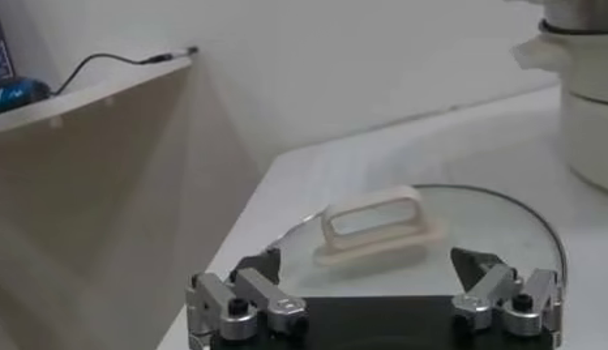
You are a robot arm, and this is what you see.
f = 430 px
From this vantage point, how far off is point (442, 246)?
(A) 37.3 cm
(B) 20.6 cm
A
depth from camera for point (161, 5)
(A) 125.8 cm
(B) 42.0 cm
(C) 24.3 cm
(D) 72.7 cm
D
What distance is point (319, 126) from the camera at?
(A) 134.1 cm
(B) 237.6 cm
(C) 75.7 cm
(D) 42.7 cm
C
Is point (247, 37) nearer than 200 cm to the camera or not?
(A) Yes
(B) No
A
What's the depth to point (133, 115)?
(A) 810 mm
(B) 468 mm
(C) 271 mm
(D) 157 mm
A
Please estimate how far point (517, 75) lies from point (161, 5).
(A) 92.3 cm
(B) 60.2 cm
B
